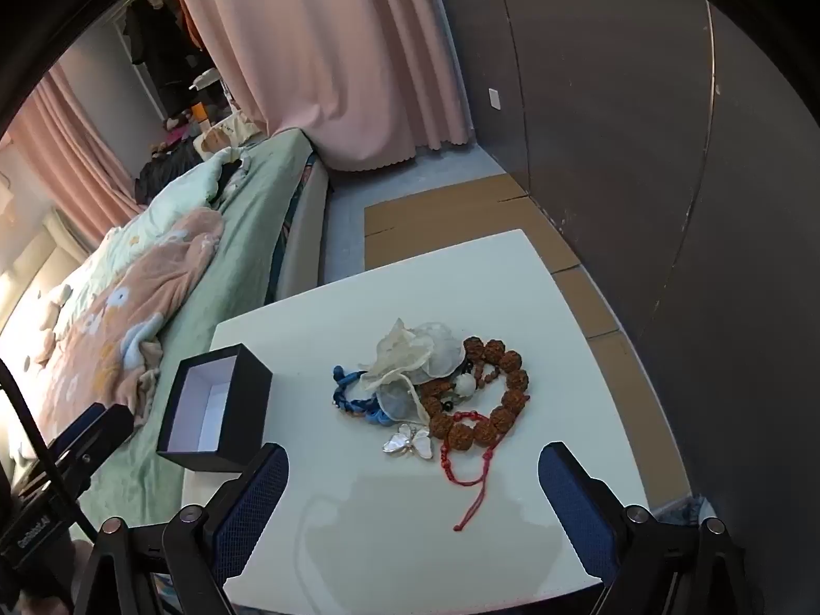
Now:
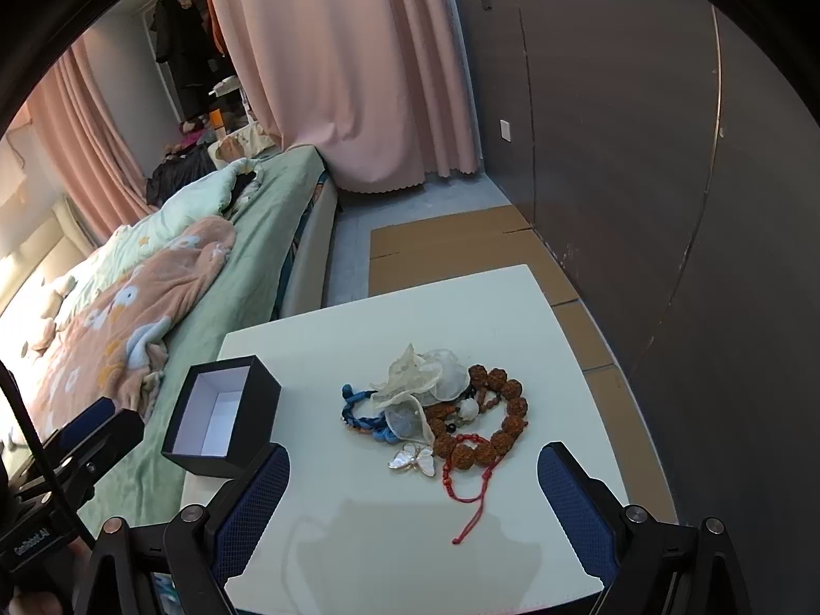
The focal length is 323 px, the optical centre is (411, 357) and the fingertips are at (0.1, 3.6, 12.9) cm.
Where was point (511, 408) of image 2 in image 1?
[510, 381]
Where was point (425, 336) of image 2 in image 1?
[417, 310]
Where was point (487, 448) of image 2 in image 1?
[486, 426]
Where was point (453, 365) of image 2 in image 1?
[446, 338]
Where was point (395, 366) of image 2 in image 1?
[384, 343]
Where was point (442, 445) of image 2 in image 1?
[437, 425]
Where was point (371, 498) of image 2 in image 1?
[368, 485]
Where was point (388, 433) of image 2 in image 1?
[381, 415]
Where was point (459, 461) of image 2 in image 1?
[457, 441]
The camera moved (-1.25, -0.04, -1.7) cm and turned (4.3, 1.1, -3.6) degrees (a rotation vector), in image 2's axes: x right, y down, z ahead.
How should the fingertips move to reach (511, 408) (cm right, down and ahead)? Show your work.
Match in image 1: (510, 381)
Lens distortion: small
With the camera's turn undone = (510, 381) rotated by (-4.3, -1.1, 3.6) degrees = (502, 411)
Parallax in x = 502 - 511 = -9 px, too small to triangulate
Estimated depth ≈ 25.7 cm
Right of the camera ≈ 8.3 cm
Down from the camera ≈ 4.2 cm
From the fingertips = (right, down, depth) - fingertips = (8.3, 4.2, 25.7) - (0.1, 3.6, 12.9) = (8.2, 0.6, 12.8) cm
Between the fingers? no
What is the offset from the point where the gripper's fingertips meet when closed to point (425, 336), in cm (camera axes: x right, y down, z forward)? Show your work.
Match in image 1: (417, 310)
Lens distortion: small
With the camera's turn undone = (417, 310) rotated by (-4.3, -1.1, 3.6) degrees = (413, 335)
Parallax in x = 413 - 425 = -12 px
Pixels from centre = 413 - 411 = 2 px
Depth = (focal length · move right - pixels from centre · move ahead) / parallax = (323 · (-1.25) - 2 · (-1.7)) / (-12) = (-403.75 - (-3.4)) / (-12) = -400.35 / (-12) = 33.4 cm
Right of the camera = (x - centre x) · depth / focal length = (425 - 411) · 33.4 / 323 = 1.4 cm
Down from the camera = (y - centre y) · depth / focal length = (336 - 357) · 33.4 / 323 = -2.2 cm
From the fingertips = (right, down, depth) - fingertips = (1.4, -2.2, 33.4) - (0.1, 3.6, 12.9) = (1.3, -5.8, 20.5) cm
Between the fingers? no
